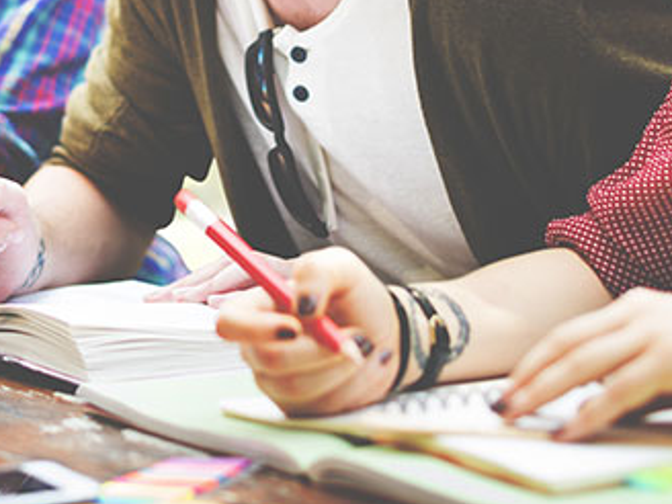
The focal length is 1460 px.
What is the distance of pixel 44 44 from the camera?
5.42 feet

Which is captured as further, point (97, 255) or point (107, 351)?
point (97, 255)

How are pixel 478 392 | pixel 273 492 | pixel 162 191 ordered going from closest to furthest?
pixel 273 492 → pixel 478 392 → pixel 162 191

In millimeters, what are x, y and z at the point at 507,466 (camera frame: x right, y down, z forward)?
(72, 92, 646)

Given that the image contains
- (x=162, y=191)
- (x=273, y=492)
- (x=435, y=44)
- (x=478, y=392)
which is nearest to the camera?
(x=273, y=492)

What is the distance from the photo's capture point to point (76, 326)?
906mm

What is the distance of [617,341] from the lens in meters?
0.74

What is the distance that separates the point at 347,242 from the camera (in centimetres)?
142

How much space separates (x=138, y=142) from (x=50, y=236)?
19 cm

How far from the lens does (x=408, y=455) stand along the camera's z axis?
0.69 meters

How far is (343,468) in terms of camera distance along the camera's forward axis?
69cm

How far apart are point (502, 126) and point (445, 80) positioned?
0.06m

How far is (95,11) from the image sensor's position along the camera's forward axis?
5.71 feet

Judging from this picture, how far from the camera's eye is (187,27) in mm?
1404

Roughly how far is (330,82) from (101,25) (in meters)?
0.56

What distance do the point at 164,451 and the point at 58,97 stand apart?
97 centimetres

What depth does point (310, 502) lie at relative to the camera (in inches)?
26.2

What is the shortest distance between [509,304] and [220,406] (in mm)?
213

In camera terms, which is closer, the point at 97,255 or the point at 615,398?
the point at 615,398

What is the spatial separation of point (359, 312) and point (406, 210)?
0.56m

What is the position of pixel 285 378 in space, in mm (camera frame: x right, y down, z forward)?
(-26, 65, 758)

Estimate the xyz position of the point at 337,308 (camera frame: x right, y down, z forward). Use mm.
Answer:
(0, 31, 804)

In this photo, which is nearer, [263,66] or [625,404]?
[625,404]
